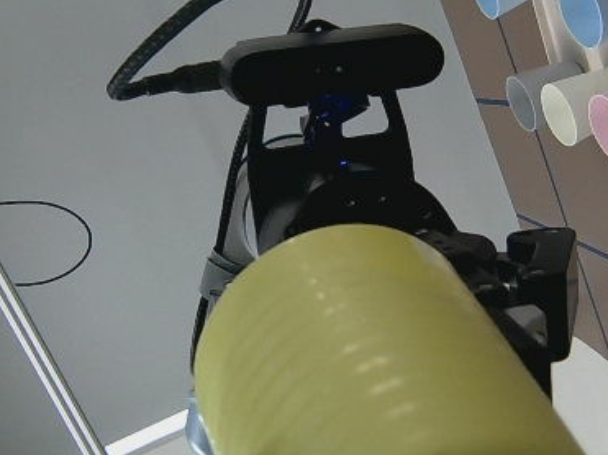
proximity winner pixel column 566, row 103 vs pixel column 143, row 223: Pixel column 566, row 103.
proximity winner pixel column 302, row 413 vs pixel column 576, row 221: Pixel column 302, row 413.
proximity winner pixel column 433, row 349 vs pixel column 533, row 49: Pixel column 433, row 349.
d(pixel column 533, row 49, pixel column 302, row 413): 1024 mm.
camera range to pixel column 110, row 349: 2092 mm.
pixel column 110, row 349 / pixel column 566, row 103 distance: 1567 mm.
